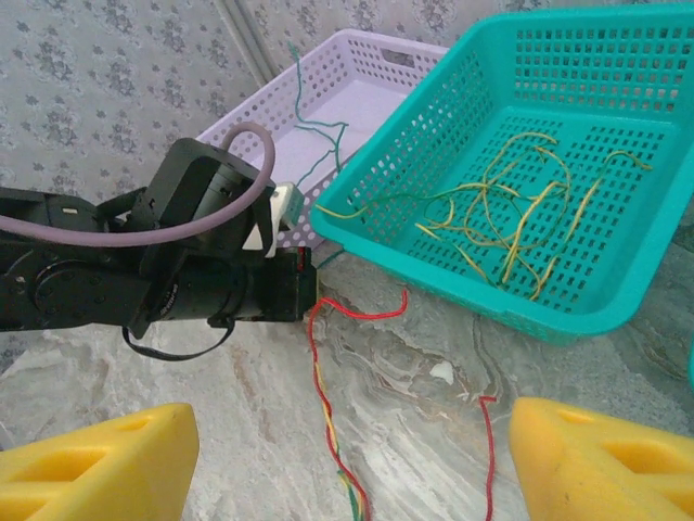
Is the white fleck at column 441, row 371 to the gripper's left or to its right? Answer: right
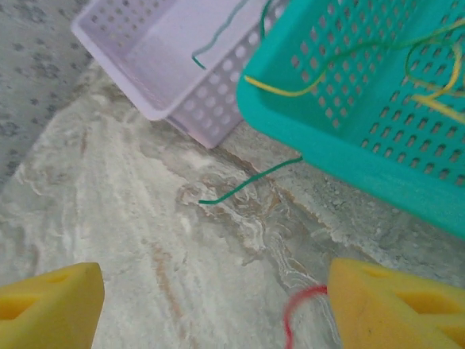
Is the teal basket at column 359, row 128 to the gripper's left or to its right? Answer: right
